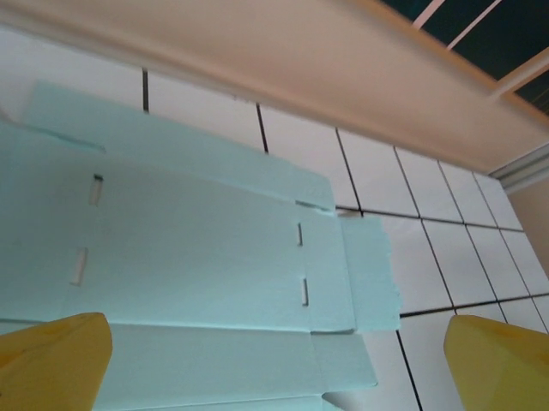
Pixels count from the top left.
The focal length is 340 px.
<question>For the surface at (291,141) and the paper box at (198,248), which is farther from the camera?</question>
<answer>The surface at (291,141)</answer>
